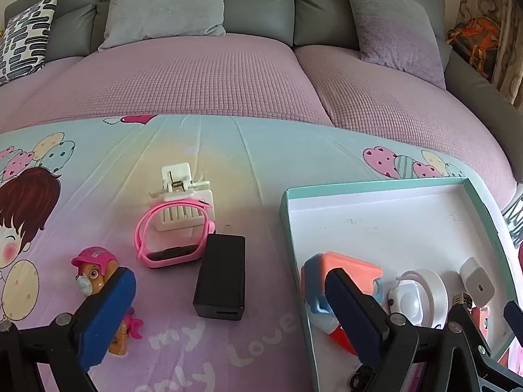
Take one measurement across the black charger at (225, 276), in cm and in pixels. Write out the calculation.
Physical size ≈ 2.8 cm
Endpoints: (198, 274), (244, 278)
Size in pixels = √((244 - 198)² + (278 - 274)²) = 46 px
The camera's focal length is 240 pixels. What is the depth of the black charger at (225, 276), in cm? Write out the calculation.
Depth = focal length × physical size / size in pixels = 240 × 2.8 / 46 = 14.6 cm
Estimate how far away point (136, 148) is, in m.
0.253
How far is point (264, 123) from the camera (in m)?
0.288
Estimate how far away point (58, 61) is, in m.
0.629
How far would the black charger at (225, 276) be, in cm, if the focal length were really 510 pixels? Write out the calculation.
Depth = focal length × physical size / size in pixels = 510 × 2.8 / 46 = 31.0 cm
